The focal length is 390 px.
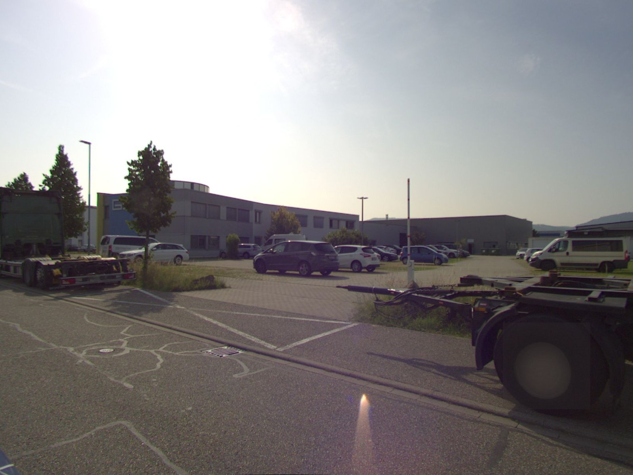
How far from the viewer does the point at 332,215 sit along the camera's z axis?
6546 centimetres

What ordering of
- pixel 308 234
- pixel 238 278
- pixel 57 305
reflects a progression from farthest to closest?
pixel 308 234 → pixel 238 278 → pixel 57 305

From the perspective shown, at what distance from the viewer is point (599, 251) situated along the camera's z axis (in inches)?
993

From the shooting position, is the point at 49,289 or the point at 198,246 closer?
the point at 49,289

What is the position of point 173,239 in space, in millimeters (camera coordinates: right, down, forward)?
(-14447, 180, 38839)

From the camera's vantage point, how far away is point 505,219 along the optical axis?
79913 mm

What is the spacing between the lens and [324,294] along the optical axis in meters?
11.7

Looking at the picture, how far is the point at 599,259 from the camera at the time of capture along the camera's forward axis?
25.2 metres

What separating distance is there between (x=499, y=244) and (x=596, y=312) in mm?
83490

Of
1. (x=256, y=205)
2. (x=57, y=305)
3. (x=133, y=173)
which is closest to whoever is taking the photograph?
(x=57, y=305)

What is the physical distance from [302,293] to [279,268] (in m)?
7.11

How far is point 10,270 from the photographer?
1500cm

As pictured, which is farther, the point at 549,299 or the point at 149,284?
the point at 149,284

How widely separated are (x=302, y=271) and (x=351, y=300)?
25.8 feet

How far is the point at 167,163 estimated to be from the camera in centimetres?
1496

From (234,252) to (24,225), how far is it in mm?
21116

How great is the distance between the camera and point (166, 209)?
14506mm

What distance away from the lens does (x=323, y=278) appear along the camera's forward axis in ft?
58.9

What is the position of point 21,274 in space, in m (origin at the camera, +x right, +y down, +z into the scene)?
(-10.86, 1.31, 13.76)

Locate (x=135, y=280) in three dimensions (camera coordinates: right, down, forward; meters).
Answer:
(-6.29, 1.45, 13.24)

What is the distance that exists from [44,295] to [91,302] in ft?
8.64

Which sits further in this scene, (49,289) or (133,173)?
(133,173)

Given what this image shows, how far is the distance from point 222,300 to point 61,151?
51.9 ft
